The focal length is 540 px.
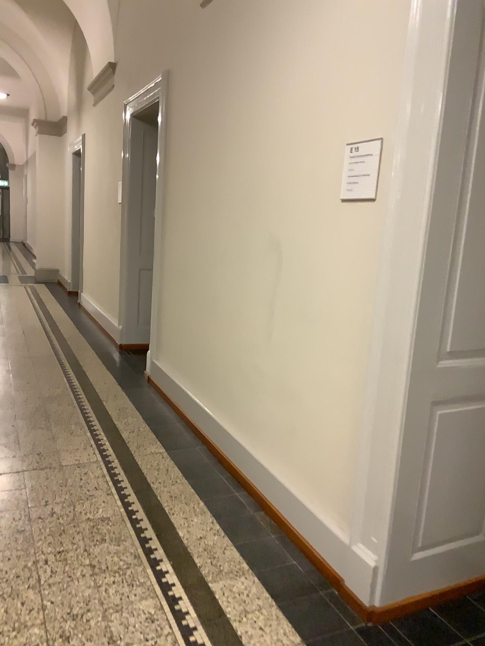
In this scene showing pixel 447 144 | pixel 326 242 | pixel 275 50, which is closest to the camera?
pixel 447 144

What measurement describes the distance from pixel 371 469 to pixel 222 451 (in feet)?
4.58

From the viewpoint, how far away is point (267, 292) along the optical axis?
2721mm

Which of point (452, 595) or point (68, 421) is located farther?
point (68, 421)

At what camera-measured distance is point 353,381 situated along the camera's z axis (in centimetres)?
212

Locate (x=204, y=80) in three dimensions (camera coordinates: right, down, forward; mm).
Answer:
(-242, -1546, 3520)

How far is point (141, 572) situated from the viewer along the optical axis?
7.04 ft

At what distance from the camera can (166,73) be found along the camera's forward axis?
435 cm

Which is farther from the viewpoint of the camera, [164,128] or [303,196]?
[164,128]

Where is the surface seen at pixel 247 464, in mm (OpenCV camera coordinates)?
(32, 790, 2852)

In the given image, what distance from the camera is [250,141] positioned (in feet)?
9.44

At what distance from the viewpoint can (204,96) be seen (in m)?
3.52

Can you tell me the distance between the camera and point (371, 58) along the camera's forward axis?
1978 mm

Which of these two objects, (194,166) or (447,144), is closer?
(447,144)

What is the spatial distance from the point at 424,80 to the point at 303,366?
4.10 feet

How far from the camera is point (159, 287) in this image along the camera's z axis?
435cm

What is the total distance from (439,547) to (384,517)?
1.11 feet

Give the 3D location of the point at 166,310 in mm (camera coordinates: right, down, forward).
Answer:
(-593, -44, 4250)

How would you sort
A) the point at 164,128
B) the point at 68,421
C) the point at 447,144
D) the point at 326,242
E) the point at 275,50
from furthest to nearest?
the point at 164,128 > the point at 68,421 > the point at 275,50 > the point at 326,242 > the point at 447,144

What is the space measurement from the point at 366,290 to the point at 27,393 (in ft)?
10.0

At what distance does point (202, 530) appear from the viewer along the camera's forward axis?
8.09ft

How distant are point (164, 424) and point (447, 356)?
231cm

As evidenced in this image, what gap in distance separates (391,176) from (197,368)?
216 centimetres
